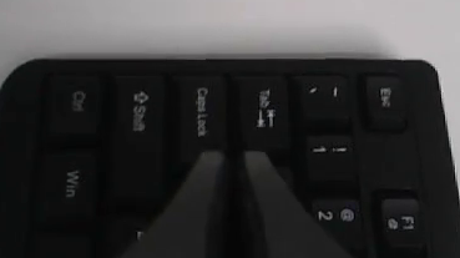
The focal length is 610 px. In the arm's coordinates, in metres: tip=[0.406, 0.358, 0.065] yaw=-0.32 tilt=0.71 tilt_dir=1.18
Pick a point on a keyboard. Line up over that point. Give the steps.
Keyboard: pixel (94, 145)
Where the gripper would land: (208, 250)
Offset right in the picture ~ -0.036 m
Offset up in the picture ~ 0.028 m
Picture right, in the arm's axes = (cos(yaw), sin(yaw)) = (cos(-0.32), sin(-0.32)) = (0.949, -0.315)
Picture up, in the arm's axes = (-sin(yaw), cos(yaw)) = (0.315, 0.949)
Move = offset right * picture right + offset up * picture up = -0.036 * (0.949, -0.315) + 0.028 * (0.315, 0.949) = (-0.025, 0.038) m
Target = tip + move = (0.406, 0.358) + (-0.025, 0.038) = (0.381, 0.396) m
Distance to move = sqrt((-0.025)**2 + 0.038**2) = 0.045 m
Lined up to begin with (within 0.02 m)? 0.045 >= 0.02, so no
